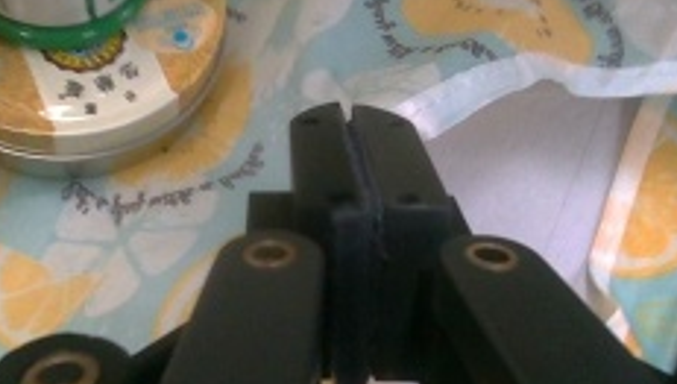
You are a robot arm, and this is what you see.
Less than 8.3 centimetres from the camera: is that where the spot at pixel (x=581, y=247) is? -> no
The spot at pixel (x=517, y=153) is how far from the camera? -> around 17.7 centimetres
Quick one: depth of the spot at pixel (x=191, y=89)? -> around 13.6 centimetres
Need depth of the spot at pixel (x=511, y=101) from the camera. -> around 18.3 centimetres
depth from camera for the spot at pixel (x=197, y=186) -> around 15.0 centimetres
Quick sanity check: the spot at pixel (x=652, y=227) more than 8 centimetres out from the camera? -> yes
